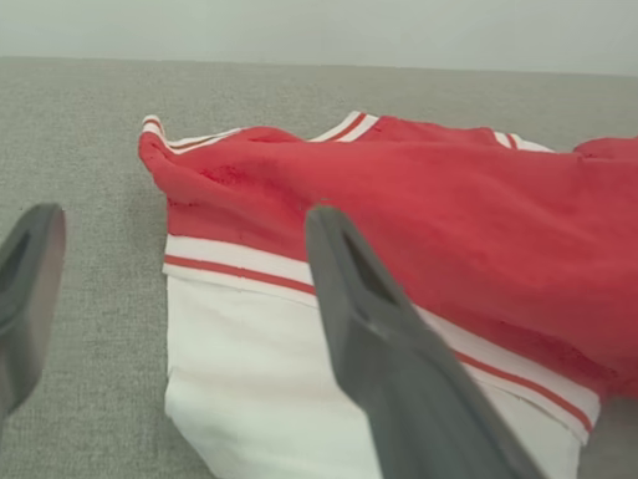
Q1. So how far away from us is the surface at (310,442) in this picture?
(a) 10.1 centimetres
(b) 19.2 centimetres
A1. b

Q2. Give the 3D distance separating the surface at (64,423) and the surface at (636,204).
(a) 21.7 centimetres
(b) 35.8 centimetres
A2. a

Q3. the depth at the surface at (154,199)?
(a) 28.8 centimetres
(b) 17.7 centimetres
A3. a

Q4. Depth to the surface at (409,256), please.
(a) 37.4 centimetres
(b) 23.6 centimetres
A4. b

